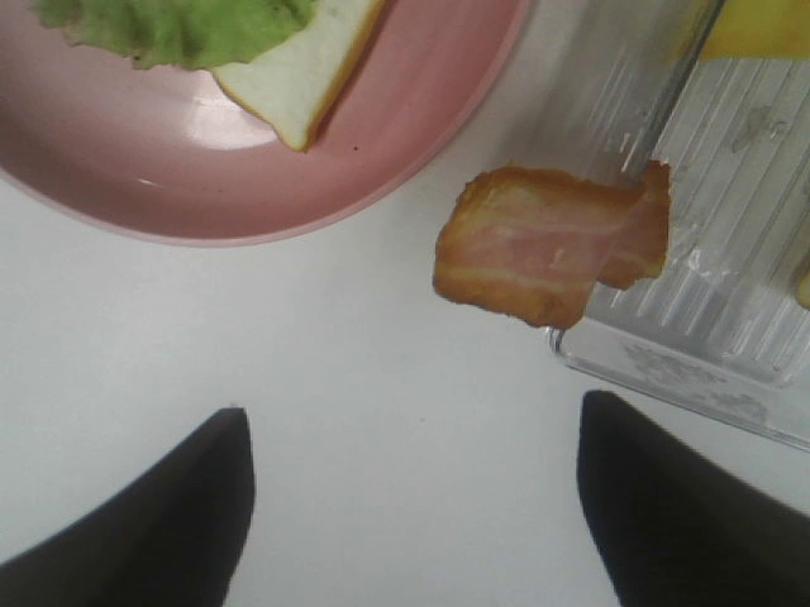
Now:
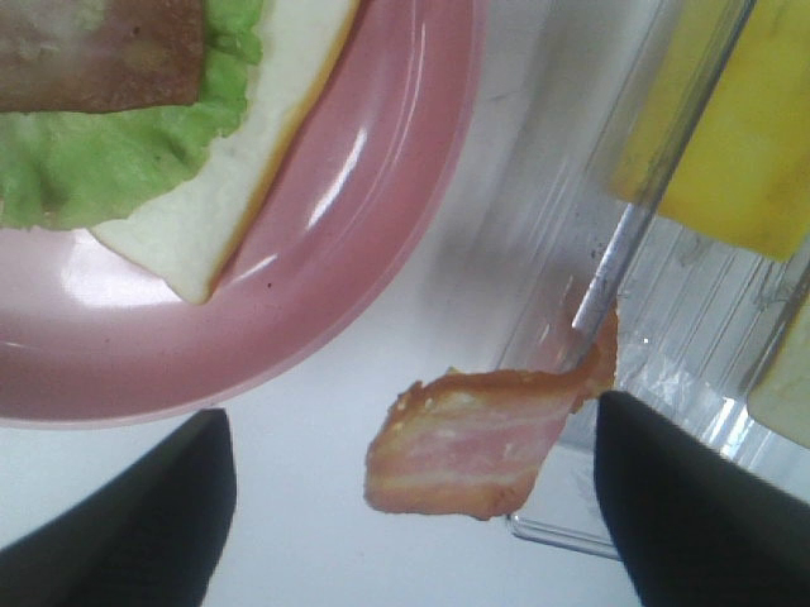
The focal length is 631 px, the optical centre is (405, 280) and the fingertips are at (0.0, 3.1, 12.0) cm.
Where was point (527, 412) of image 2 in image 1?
[576, 219]
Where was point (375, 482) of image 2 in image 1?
[442, 268]
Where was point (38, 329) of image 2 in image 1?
[166, 171]
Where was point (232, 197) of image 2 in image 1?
[332, 52]
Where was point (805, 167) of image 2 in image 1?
out of view
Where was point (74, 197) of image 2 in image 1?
[207, 44]
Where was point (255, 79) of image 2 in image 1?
out of view
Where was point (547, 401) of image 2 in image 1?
[595, 211]
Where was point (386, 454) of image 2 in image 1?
[452, 243]
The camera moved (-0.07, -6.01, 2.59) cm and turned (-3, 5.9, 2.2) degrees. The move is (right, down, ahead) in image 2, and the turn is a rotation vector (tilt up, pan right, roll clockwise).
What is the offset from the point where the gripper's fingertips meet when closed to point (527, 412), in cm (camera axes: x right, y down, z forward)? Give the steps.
In image 1: (576, 219)
Lens distortion: small
Corrected for the turn = (576, 219) rotated by (3, -5.9, -2.2) degrees = (506, 182)
Shift in y = 182 - 412 = -230 px
Pixels from centre = 182 - 280 = -98 px
Depth = (focal length × move down - pixels from centre × move ahead) / shift = (631 × (-6.01) - (-98) × 2.59) / (-230) = (-3792.31 - (-253.82)) / (-230) = -3538.49 / (-230) = 15.4 cm
Right of the camera = (x - centre x) × depth / focal length = (527 - 405) × 15.4 / 631 = 3.0 cm
Down from the camera = (y - centre y) × depth / focal length = (412 - 280) × 15.4 / 631 = 3.2 cm
From the fingertips = (right, down, depth) - fingertips = (3.0, 3.2, 15.4) - (0.0, 3.1, 12.0) = (3.0, 0.1, 3.4) cm
Is that point where the fingertips would close? no
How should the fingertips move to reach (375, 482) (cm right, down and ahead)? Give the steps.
In image 1: (442, 268)
Lens distortion: small
Corrected for the turn = (442, 268) rotated by (3, -5.9, -2.2) degrees = (376, 235)
Shift in y = 235 - 482 = -247 px
Pixels from centre = 235 - 280 = -45 px
Depth = (focal length × move down - pixels from centre × move ahead) / shift = (631 × (-6.01) - (-45) × 2.59) / (-247) = (-3792.31 - (-116.55)) / (-247) = -3675.76 / (-247) = 14.9 cm
Right of the camera = (x - centre x) × depth / focal length = (375 - 405) × 14.9 / 631 = -0.7 cm
Down from the camera = (y - centre y) × depth / focal length = (482 - 280) × 14.9 / 631 = 4.8 cm
From the fingertips = (right, down, depth) - fingertips = (-0.7, 4.8, 14.9) - (0.0, 3.1, 12.0) = (-0.7, 1.7, 2.9) cm
Is that point where the fingertips would close? no
